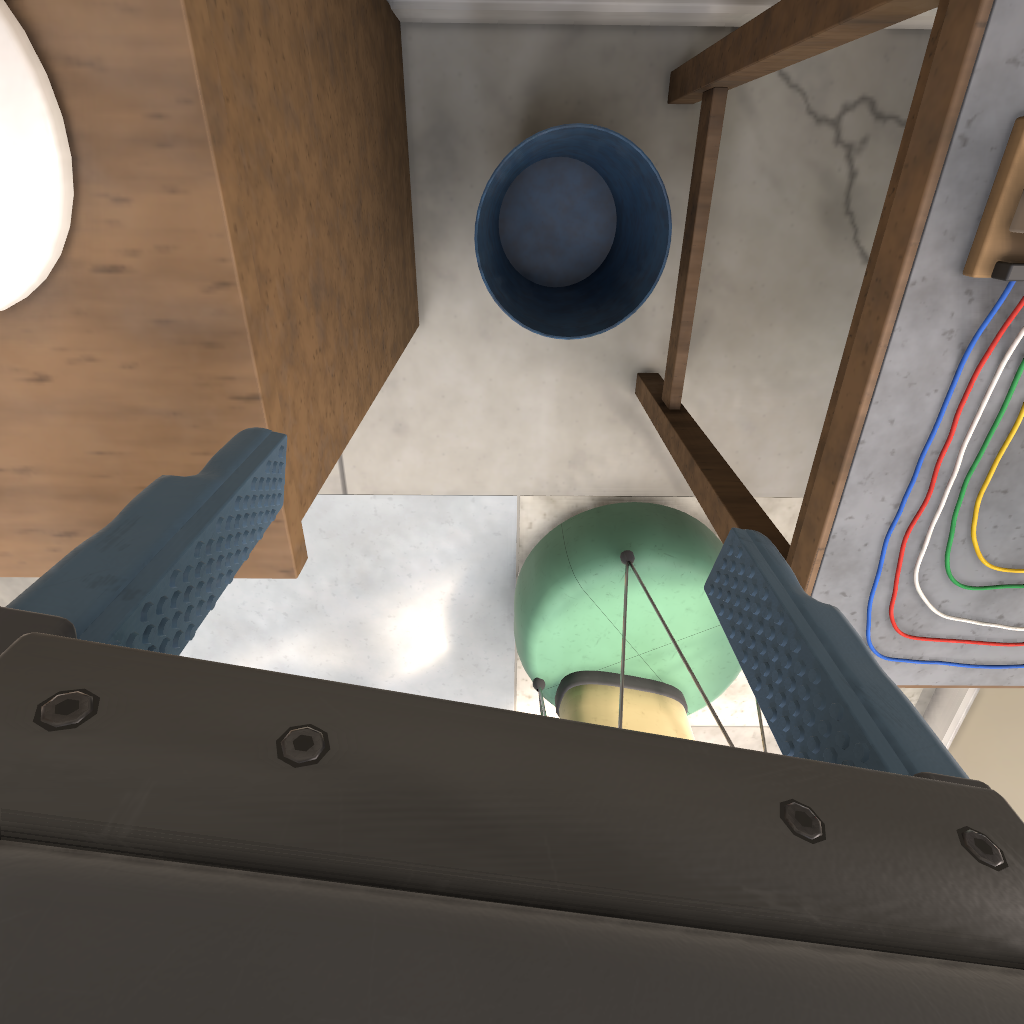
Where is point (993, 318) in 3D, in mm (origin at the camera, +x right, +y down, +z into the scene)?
(315, -126, 395)

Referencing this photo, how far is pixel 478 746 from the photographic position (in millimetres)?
61

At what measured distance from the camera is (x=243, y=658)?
1.584 m

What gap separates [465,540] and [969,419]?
108.2 cm

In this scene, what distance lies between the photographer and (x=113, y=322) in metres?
0.374

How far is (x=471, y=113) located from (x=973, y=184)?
34.38 inches

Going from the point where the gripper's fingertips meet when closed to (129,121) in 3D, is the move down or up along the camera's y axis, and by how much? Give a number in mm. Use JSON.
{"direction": "up", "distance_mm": 210}

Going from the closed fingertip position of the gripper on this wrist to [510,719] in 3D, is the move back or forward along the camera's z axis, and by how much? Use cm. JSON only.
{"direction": "back", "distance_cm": 8.8}

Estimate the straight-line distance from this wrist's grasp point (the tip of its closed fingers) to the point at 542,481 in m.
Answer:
1.192

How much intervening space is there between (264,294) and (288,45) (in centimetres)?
21.3

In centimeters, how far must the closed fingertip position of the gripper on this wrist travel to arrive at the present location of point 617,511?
117.9

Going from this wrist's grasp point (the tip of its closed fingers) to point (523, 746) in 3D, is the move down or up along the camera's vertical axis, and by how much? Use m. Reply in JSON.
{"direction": "down", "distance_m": 0.023}

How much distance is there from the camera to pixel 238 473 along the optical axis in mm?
121

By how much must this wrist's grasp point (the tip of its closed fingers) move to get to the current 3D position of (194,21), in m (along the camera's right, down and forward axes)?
(-0.162, -0.252, 0.157)

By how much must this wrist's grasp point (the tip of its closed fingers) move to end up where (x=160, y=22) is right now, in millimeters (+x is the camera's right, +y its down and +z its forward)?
(-176, -247, 151)

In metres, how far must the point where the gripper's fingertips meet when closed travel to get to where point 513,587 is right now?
1.337

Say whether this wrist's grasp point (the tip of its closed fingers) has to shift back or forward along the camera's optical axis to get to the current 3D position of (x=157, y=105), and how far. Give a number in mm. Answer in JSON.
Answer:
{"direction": "forward", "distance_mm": 168}

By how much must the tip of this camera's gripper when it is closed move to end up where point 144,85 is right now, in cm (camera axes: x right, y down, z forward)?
(-19.2, -22.4, 16.3)

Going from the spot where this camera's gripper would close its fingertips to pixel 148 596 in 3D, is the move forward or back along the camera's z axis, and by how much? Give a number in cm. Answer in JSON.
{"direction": "back", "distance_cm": 6.6}

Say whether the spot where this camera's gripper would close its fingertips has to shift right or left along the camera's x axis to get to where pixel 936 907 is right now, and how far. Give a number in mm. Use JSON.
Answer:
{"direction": "right", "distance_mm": 40}
